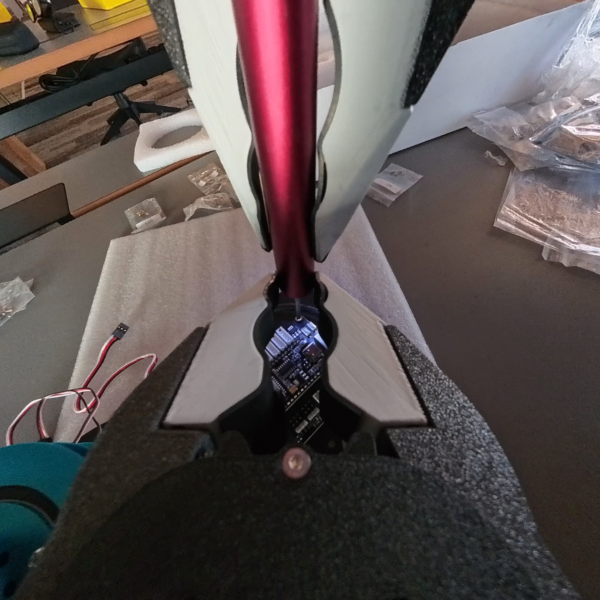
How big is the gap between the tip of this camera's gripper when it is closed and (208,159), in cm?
30.5

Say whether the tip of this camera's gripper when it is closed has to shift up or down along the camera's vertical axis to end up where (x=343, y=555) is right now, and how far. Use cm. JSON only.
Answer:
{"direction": "down", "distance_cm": 5.5}

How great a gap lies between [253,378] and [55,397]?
0.23 m

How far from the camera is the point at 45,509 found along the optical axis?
0.09m

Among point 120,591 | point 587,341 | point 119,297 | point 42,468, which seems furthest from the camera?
point 119,297

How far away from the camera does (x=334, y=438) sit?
15.3 cm

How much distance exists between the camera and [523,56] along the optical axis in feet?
0.85

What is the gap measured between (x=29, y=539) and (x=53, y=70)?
1304mm

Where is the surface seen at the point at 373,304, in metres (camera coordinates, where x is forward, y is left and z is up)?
(0.203, -0.059, -0.004)

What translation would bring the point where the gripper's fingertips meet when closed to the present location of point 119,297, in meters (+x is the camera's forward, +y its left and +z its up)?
(0.093, 0.176, -0.012)

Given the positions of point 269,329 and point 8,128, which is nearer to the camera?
point 269,329

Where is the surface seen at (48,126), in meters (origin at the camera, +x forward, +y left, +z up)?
(2.374, 2.374, 1.634)

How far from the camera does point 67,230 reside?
0.32m

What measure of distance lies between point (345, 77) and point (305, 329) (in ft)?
0.42

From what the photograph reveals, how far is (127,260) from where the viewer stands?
0.27 metres

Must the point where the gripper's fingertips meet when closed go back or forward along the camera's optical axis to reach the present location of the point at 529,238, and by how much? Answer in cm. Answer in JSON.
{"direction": "forward", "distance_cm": 6.2}

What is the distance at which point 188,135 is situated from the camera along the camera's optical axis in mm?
401

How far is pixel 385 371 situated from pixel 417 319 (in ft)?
0.44

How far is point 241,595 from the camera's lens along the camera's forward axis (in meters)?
0.04

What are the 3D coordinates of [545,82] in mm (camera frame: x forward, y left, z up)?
(281, -274, 243)

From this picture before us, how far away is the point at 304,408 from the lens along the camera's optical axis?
14.2 centimetres

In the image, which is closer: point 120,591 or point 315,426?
point 120,591

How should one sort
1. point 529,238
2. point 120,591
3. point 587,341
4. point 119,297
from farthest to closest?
point 119,297 > point 529,238 > point 587,341 > point 120,591

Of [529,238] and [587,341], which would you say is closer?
[587,341]

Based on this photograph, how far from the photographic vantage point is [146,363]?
0.671 ft

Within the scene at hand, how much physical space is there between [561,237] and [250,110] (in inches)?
10.60

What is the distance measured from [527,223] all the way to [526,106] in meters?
0.18
